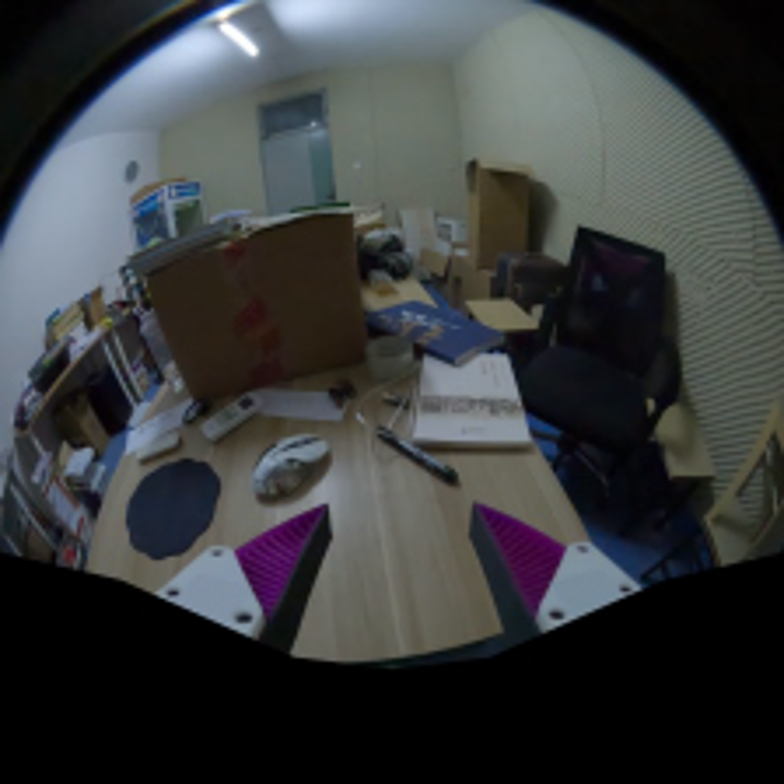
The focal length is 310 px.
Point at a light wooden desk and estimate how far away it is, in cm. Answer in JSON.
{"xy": [386, 526], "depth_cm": 34.3}
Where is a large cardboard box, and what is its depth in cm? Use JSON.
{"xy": [253, 302], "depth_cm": 50.2}
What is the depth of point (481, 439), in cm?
42.3
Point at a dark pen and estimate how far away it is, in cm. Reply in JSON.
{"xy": [414, 453], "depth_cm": 41.8}
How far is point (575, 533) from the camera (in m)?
0.293
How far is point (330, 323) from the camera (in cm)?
57.7
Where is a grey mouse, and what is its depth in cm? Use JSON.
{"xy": [292, 463], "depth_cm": 39.4}
